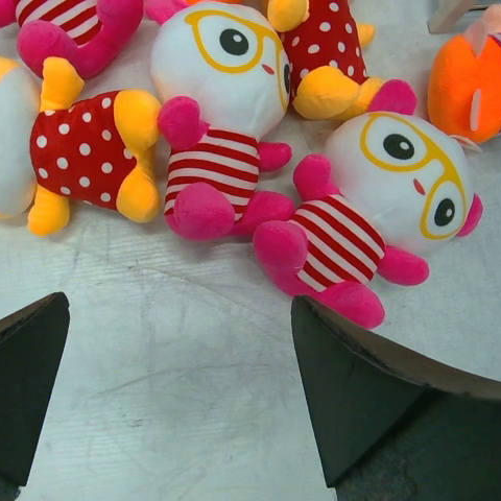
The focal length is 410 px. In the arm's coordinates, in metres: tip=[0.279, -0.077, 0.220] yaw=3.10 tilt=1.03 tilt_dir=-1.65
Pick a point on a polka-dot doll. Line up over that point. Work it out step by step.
Polka-dot doll: at (324, 39)
Spot straight below the gripper: (179, 310)
Gap right in the image ~ 0.106 m
Gap up in the image ~ 0.204 m
Image right, in the arm's axes = (cos(yaw), sin(yaw)) = (cos(3.10), sin(3.10)) = (-0.999, 0.042)
Image up, in the arm's axes = (-sin(yaw), cos(yaw)) = (-0.042, -0.999)
Move = gap right * image right + gap up * image up = 0.106 * (-0.999, 0.042) + 0.204 * (-0.042, -0.999) = (-0.114, -0.199) m
New position = tip + move = (0.279, -0.077) + (-0.114, -0.199) = (0.165, -0.276) m
Distance to move = sqrt((-0.114)**2 + (-0.199)**2) = 0.229 m
Already lined up (within 0.02 m)? 0.229 >= 0.02, so no
